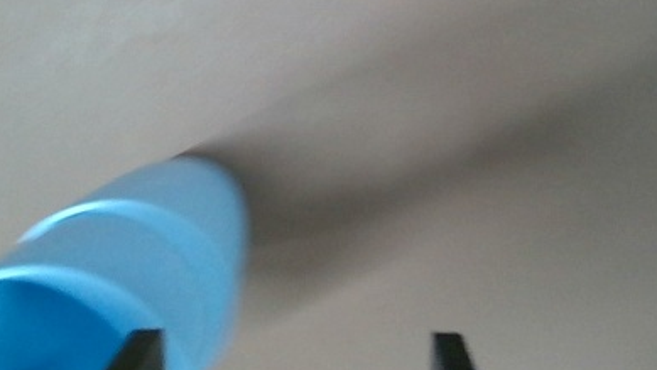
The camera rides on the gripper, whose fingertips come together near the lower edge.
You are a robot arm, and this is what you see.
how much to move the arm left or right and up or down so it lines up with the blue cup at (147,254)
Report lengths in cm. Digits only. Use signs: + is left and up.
(4.7, 1.9)
